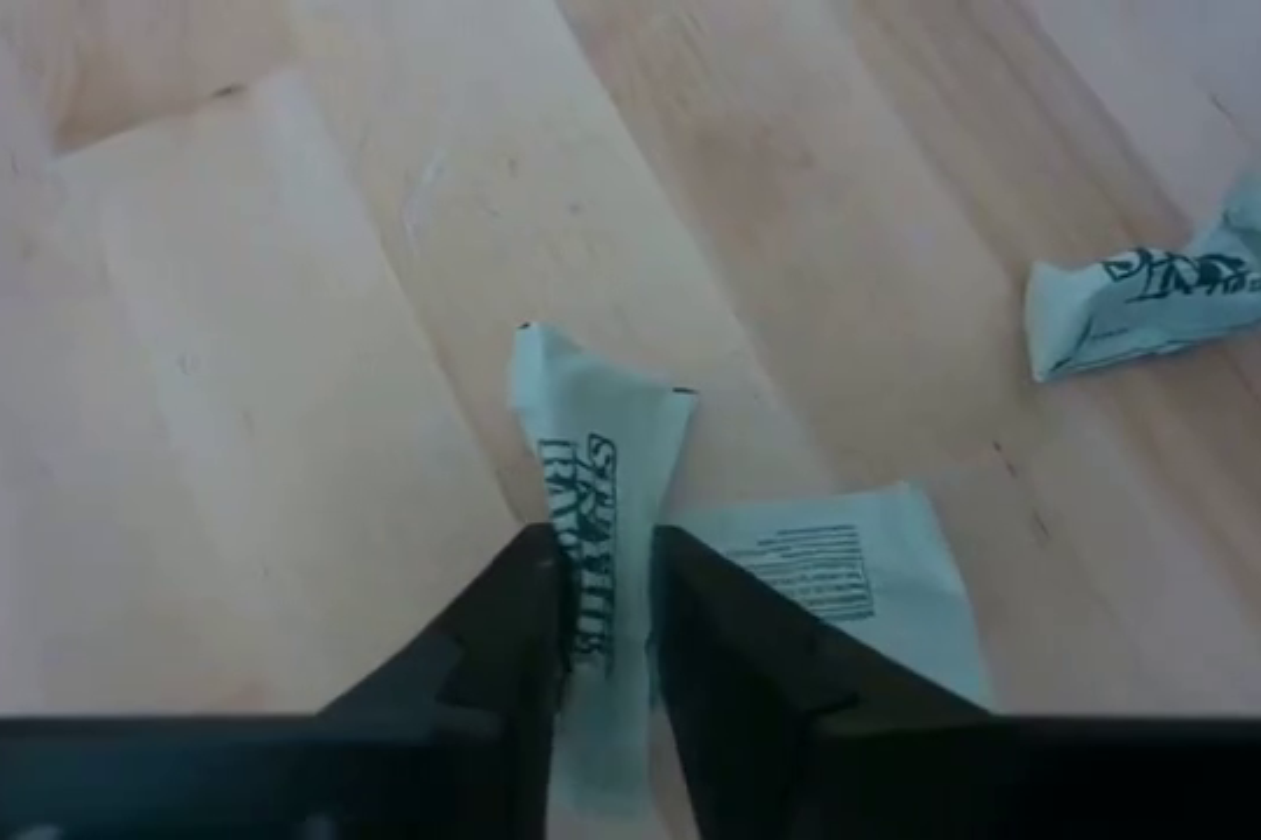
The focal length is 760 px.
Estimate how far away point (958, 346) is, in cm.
12.0
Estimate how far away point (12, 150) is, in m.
0.12
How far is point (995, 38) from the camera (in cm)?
13.2
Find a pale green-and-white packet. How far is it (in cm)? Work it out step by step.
Location: (589, 500)
Edge pixels: (556, 772), (607, 360)
Apparent size = sqrt((607 - 556)^2 + (772 - 360)^2) = 415 px
True size: about 5.9 cm
Distance = focal length * true size / apparent size = 760 * 5.9 / 415 = 10.8 cm
